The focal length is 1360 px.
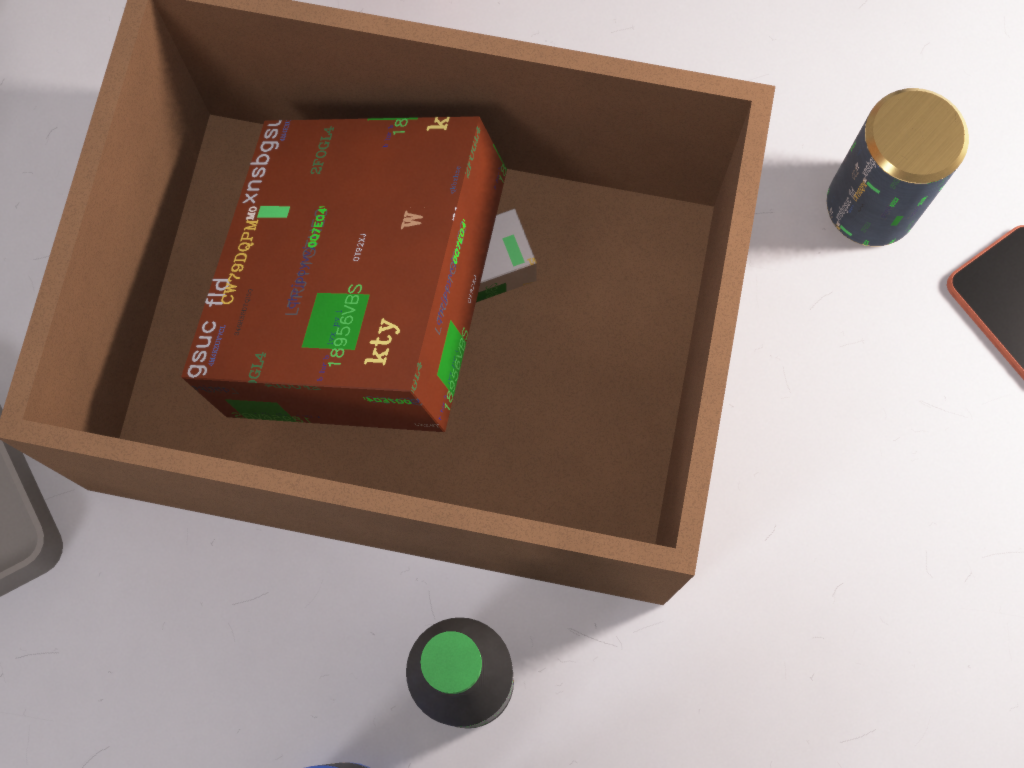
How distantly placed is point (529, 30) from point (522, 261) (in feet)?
0.666

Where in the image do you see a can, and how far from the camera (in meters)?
[897, 166], 0.857 meters

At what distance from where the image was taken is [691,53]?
1.012 meters

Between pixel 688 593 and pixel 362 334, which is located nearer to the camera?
pixel 362 334

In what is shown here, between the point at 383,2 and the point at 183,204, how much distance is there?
216mm

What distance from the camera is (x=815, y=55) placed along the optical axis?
3.318 ft

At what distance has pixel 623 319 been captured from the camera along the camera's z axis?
0.957m

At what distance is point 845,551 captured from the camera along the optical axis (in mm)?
917

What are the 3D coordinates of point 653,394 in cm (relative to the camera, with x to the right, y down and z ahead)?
(9.8, 0.7, 94.3)

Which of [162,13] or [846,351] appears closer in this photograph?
[162,13]

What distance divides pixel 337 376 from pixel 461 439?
148 mm

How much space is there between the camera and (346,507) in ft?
2.493

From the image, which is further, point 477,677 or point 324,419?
point 324,419

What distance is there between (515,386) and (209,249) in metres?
0.241

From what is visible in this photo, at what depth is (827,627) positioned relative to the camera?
904mm

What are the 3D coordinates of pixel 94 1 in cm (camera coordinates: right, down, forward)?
(-31.6, -28.9, 102.7)

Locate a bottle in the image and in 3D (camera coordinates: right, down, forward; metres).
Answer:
(460, 673), at (-0.025, 0.143, 0.672)

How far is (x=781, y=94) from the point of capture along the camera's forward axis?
3.292ft

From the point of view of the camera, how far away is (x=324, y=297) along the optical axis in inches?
33.12
